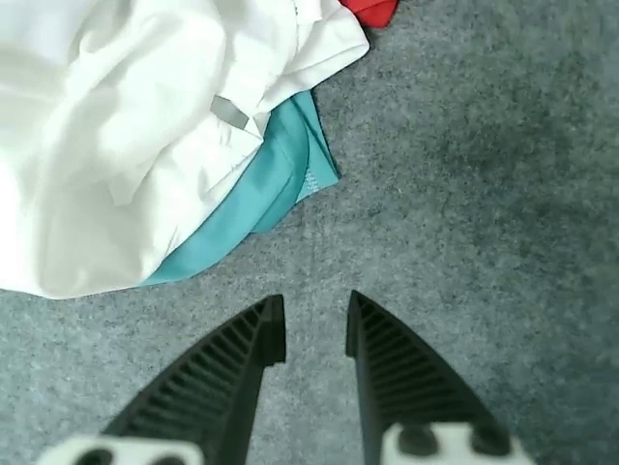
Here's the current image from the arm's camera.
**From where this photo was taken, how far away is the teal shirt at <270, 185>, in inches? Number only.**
9.1

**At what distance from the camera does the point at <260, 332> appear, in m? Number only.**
0.115

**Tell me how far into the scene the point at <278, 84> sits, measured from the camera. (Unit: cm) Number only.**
22.2

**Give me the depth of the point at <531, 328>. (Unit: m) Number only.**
0.243

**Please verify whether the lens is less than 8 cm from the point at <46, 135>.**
no

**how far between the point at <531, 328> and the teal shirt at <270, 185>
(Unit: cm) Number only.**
16.4

